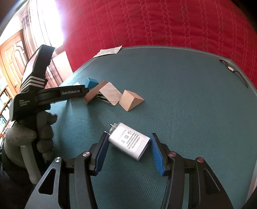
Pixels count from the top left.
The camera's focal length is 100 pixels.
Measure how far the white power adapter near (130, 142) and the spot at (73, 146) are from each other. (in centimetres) about 10.3 cm
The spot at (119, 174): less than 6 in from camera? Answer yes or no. yes
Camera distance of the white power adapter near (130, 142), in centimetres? about 10.5 cm
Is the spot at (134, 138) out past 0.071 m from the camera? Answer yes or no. yes
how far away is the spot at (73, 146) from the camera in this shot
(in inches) about 5.5 in
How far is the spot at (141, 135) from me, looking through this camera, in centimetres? about 10.9 cm
